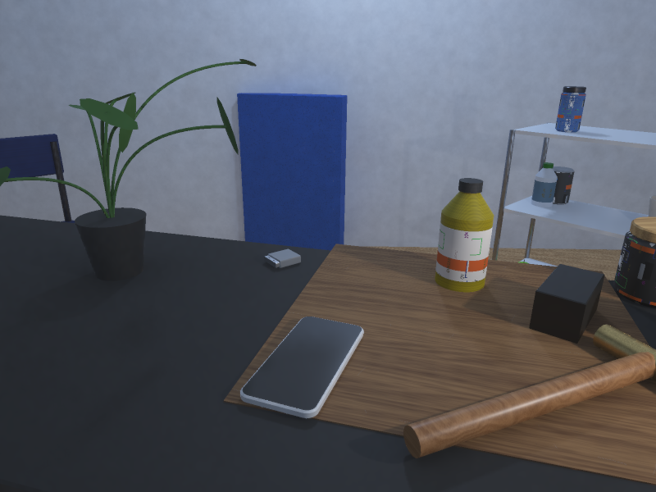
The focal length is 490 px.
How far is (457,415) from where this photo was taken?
38.7cm

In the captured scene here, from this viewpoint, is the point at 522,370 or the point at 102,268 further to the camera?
the point at 102,268

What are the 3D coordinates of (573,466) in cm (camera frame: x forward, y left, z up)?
(37.1, -18.7, -16.8)

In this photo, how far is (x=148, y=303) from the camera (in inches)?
24.17

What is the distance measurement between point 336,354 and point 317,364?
26 millimetres

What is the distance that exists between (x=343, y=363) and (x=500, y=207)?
46.90 inches

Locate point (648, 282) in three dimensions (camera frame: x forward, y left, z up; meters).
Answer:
(0.603, -0.396, -0.045)

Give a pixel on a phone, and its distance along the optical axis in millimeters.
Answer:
[303, 367], 474 millimeters

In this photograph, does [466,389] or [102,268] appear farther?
[102,268]

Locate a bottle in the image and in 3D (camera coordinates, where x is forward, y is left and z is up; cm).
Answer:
[464, 239], at (62.4, -17.5, 0.8)

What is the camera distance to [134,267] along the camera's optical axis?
26.89 inches

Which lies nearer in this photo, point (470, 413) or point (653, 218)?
point (470, 413)

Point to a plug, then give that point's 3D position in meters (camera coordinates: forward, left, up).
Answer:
[283, 258], at (0.724, 0.066, -0.019)

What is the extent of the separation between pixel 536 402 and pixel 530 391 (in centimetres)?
1.0

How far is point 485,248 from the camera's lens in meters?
0.635

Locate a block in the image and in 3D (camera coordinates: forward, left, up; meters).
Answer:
(567, 302), at (0.527, -0.258, -0.062)

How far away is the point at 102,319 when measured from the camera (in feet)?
1.891

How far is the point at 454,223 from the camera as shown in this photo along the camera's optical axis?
2.047 ft

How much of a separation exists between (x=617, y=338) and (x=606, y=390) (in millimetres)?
83

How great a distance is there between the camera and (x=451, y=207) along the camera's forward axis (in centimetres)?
63.3

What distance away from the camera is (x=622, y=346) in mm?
492
